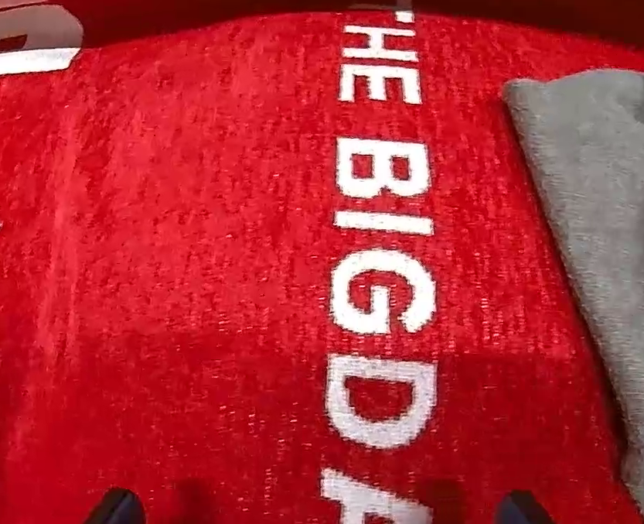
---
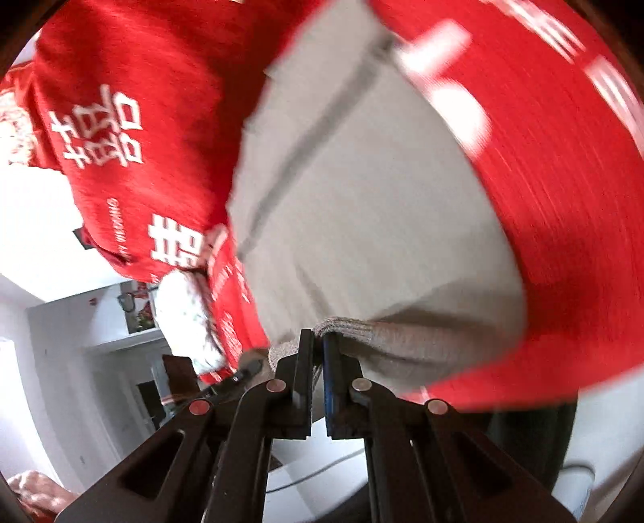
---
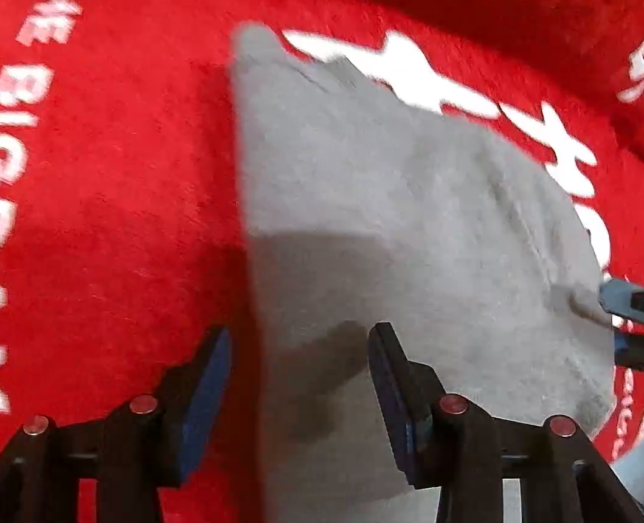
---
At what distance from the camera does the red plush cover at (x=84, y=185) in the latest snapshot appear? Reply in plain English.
15.4 cm or so.
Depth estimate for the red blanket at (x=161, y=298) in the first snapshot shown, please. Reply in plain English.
The depth is 17.0 cm.
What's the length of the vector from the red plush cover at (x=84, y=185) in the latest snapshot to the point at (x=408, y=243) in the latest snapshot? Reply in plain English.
Just about 15.3 cm.
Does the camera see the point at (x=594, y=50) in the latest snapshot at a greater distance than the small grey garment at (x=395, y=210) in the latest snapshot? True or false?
true
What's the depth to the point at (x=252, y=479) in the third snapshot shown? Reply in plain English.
The camera is 15.7 cm from the point at (x=252, y=479) in the third snapshot shown.
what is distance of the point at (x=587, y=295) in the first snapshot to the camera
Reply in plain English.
Approximately 14.1 cm.
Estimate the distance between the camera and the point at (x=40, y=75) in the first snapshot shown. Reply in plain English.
The camera is 24.2 cm from the point at (x=40, y=75) in the first snapshot shown.
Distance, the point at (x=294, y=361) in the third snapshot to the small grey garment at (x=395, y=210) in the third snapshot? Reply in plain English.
Looks like 7.4 cm.
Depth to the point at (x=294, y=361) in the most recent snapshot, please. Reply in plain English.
The point at (x=294, y=361) in the most recent snapshot sits about 12.8 cm away.
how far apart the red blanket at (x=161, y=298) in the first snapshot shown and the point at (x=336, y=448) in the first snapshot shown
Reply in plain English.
Roughly 8.4 cm in a straight line.
